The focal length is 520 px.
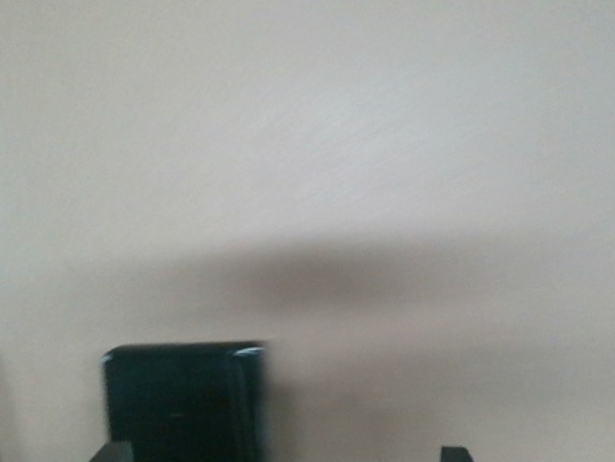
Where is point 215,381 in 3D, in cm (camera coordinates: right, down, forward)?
(-4.0, 6.7, 22.7)

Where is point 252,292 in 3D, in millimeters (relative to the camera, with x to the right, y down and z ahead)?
(-24, 28, 232)

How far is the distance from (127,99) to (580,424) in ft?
0.817

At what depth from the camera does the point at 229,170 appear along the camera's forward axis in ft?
0.755

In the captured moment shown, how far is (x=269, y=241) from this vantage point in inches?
9.07

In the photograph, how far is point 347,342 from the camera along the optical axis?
23.0 cm

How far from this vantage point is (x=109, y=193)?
23.3cm

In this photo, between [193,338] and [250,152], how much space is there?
0.087 metres

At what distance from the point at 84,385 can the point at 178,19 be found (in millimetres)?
168

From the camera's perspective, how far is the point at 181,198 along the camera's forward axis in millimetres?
232

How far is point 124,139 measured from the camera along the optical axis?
0.232 metres

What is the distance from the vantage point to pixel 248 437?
22.7 centimetres

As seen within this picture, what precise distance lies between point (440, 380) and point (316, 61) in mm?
150

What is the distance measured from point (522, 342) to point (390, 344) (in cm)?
5.9

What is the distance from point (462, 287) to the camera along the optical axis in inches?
8.92

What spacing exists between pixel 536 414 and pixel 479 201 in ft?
0.329

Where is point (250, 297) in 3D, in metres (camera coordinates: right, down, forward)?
(-0.025, 0.030, 0.232)

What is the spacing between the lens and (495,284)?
22.6 cm
